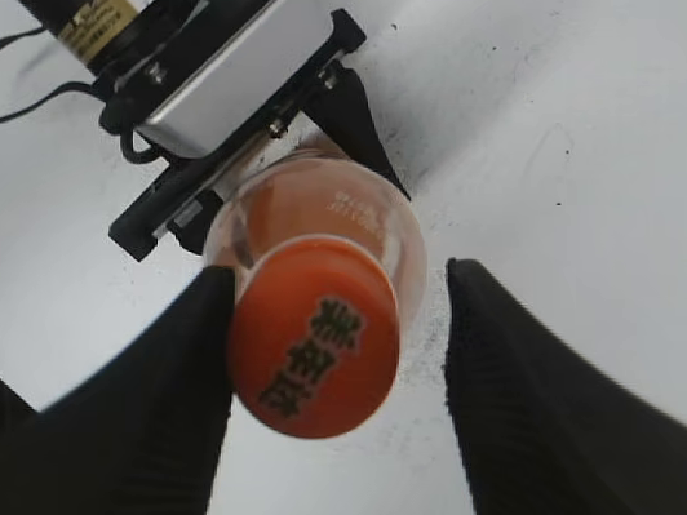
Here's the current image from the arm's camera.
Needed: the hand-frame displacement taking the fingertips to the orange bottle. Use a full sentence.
Relative to the jaws and in their own frame, the orange bottle is 0.4cm left, 1.9cm up and 0.3cm back.
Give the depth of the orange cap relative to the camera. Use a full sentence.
The distance from the camera to the orange cap comes out to 10.2cm.
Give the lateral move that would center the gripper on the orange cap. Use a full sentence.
Centering the tool tip on the orange cap calls for a sideways translation of 0.5cm left.
